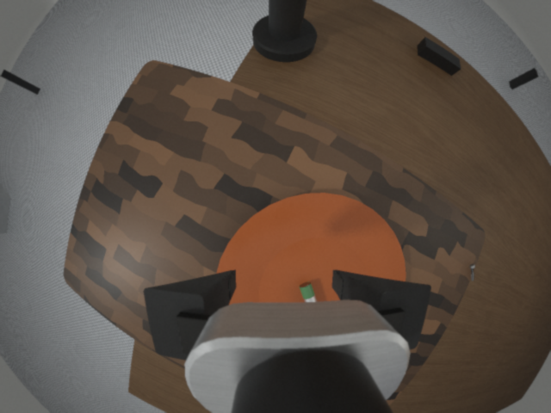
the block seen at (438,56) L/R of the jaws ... Right
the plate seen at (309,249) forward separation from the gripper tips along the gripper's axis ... 8 cm
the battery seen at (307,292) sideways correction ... 3 cm to the right
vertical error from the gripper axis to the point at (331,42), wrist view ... 30 cm up
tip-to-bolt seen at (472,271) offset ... 32 cm to the right, 5 cm down, 9 cm forward
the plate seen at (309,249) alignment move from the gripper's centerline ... 3 cm to the right, 1 cm up
